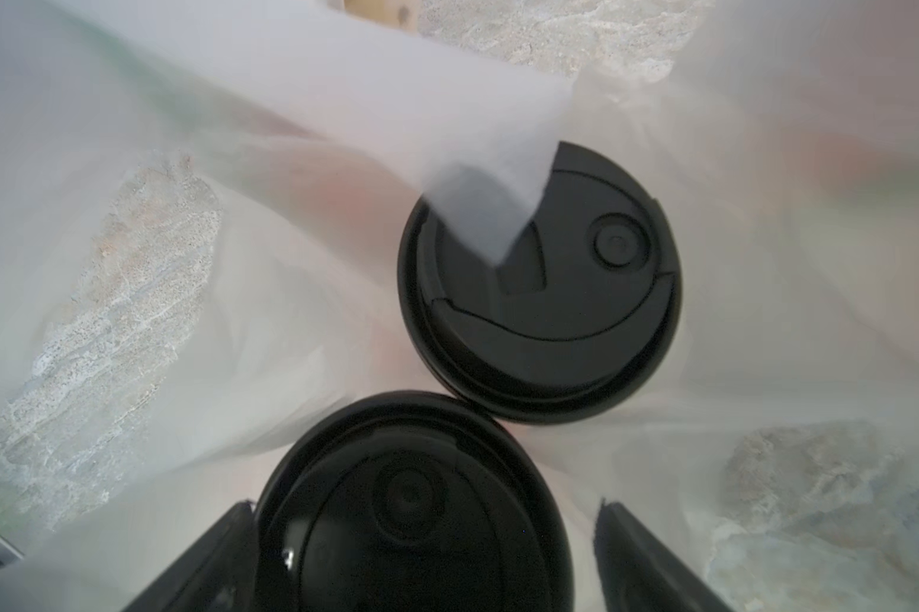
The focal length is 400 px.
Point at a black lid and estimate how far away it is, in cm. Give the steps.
Position in the image: (544, 334)
Edges: (415, 345), (672, 240)
Size in the image = sqrt((672 - 415)^2 + (345 - 240)^2) = 278 px
Physical size ≈ 8.7 cm
Distance from the camera = focal length * physical size / size in the image = 400 * 8.7 / 278 = 12.5 cm
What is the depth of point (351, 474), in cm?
10.8
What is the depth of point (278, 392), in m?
0.296
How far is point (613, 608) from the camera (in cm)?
8.7
